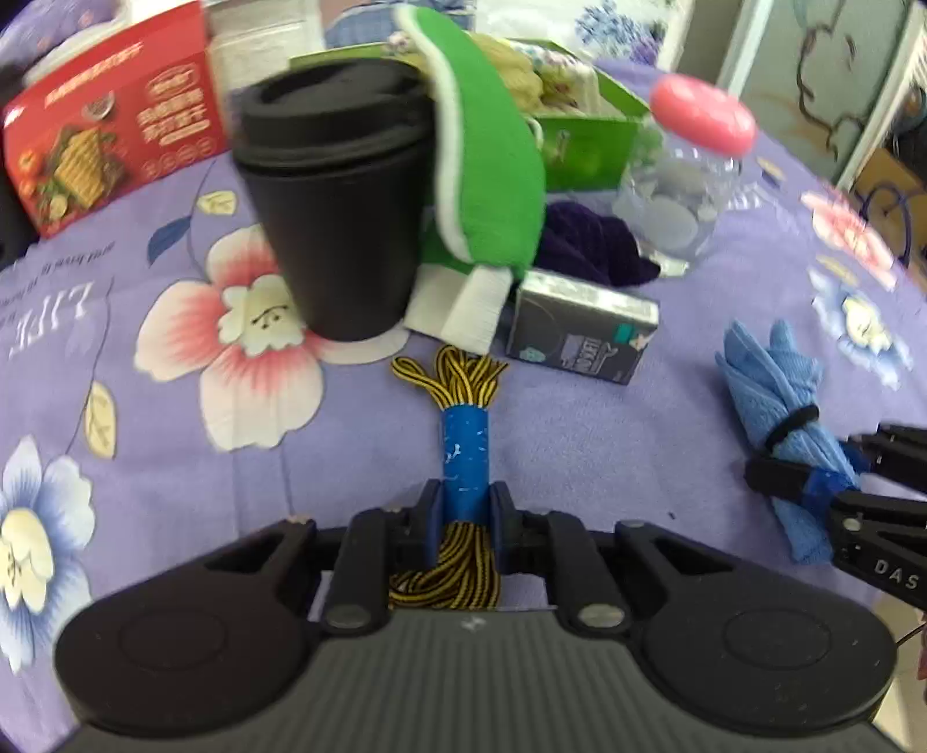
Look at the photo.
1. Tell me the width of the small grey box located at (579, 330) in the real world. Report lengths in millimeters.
63
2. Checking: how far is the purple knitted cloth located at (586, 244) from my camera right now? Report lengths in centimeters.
20.6
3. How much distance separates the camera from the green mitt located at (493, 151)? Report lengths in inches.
5.7
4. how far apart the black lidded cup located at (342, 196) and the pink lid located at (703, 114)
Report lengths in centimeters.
18.7
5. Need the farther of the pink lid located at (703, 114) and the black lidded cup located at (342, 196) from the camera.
pink lid
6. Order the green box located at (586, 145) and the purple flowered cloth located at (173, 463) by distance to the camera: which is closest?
purple flowered cloth
